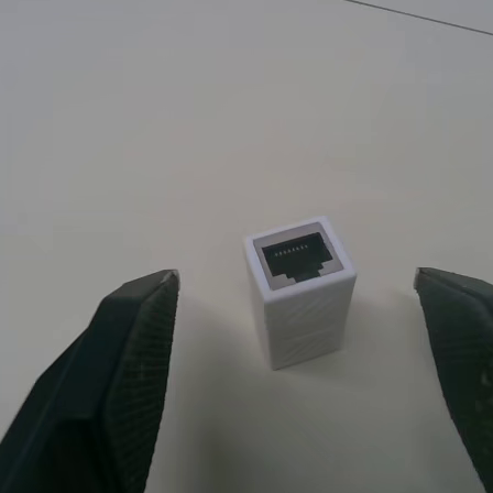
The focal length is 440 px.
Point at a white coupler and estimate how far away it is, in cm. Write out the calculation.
Pixel: (300, 289)
Edge pixels: (260, 302), (354, 280)
Apparent span = sqrt((354 - 260)^2 + (302 - 280)^2) = 97 px
Real span ≈ 2.0 cm
Distance from the camera = focal length * real span / apparent span = 440 * 2.0 / 97 = 9.1 cm
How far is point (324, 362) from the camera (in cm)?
10.8
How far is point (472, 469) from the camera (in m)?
0.083
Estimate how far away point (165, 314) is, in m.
0.091
